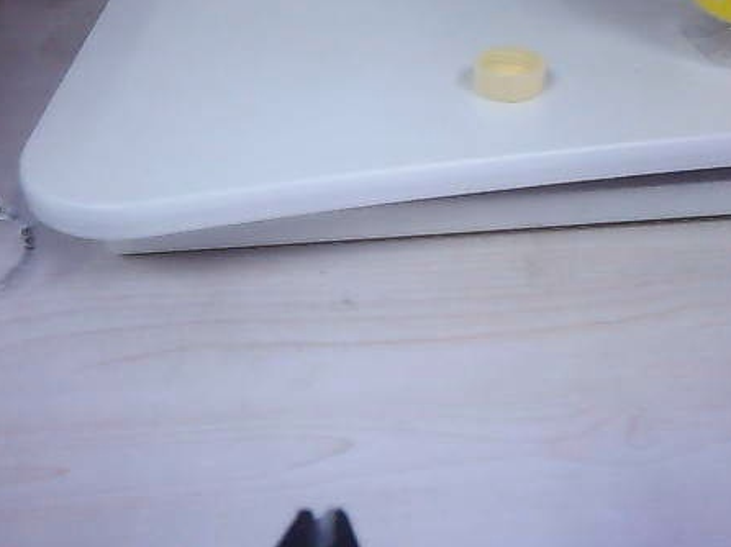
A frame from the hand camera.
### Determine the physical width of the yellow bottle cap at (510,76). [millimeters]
About 34mm across.

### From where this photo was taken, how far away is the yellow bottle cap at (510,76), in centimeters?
The depth is 34cm.

